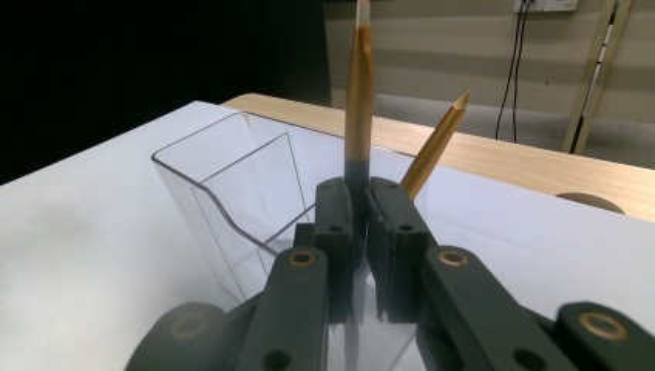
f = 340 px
The distance from the camera to the spot at (201, 269) is 0.240 m.
The scene depth at the pencil at (357, 99) is 0.093 m.
Of the spot at (425, 291) and the spot at (458, 146), the shallower in depth is the spot at (425, 291).
In camera coordinates, the spot at (493, 224) has a depth of 0.231 m.
Measured in 3D, the distance from the spot at (553, 212) to the pencil at (357, 99) is 0.207 m.
In this image, the depth of the spot at (468, 33) is roughly 1.212 m.
